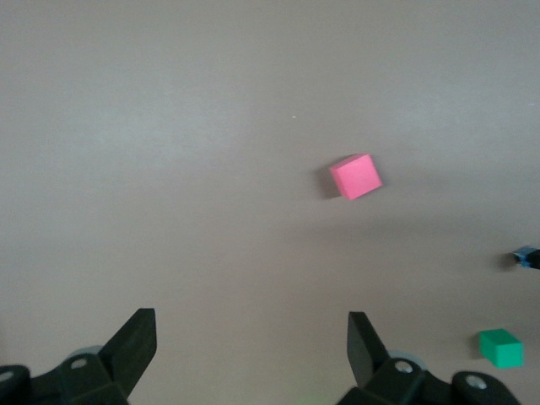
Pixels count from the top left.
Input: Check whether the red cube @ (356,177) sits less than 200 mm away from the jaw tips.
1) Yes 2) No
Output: 2
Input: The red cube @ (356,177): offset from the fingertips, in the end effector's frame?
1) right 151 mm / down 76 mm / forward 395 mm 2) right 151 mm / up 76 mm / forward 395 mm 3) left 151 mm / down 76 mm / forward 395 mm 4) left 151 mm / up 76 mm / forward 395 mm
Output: 2
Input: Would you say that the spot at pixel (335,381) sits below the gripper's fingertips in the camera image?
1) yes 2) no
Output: 1
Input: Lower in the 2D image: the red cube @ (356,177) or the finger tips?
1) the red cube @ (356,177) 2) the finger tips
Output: 2
